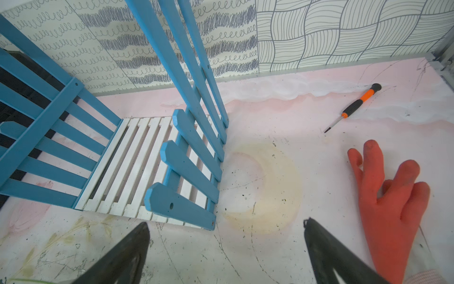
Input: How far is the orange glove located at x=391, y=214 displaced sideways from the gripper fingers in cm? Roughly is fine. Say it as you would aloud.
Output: Right: twenty centimetres.
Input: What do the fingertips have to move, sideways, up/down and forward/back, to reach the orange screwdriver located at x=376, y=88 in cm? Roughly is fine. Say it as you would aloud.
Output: Right: twenty-nine centimetres; up: three centimetres; forward: twenty-five centimetres.
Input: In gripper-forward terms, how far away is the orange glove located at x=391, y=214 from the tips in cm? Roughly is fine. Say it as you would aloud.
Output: Seven centimetres.
